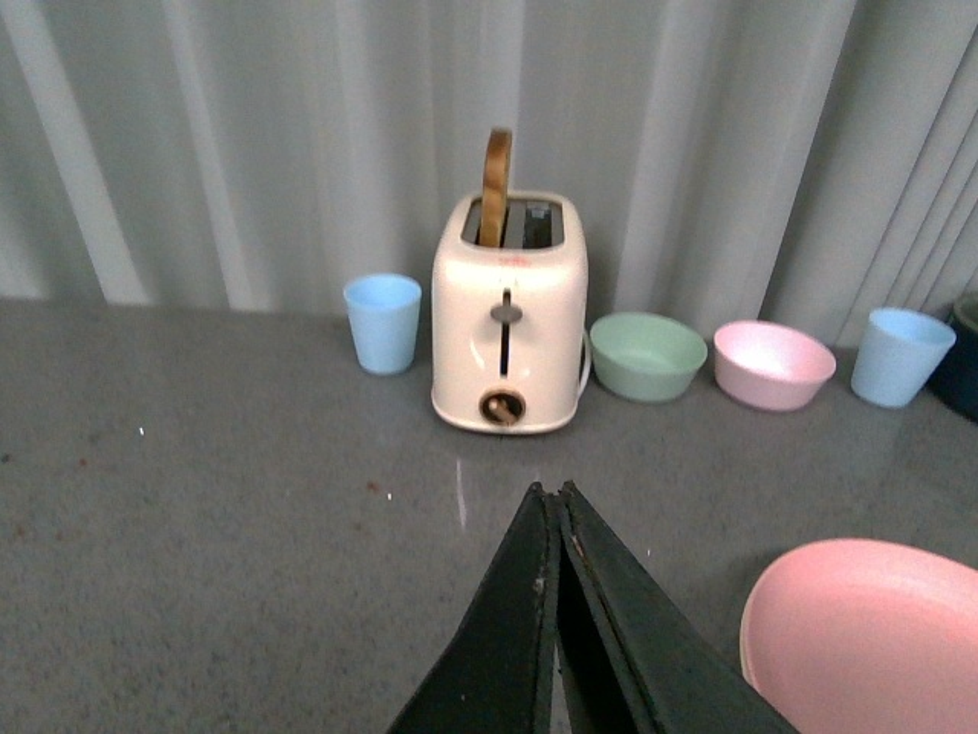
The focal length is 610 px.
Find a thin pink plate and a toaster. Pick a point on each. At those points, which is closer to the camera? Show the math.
Thin pink plate: pixel (861, 627), depth: about 39.6 cm
Toaster: pixel (511, 360), depth: about 49.4 cm
Comparison: 39.6 < 49.4
Closer to the camera: thin pink plate
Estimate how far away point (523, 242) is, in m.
0.529
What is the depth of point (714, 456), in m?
0.548
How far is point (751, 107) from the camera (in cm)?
58.8
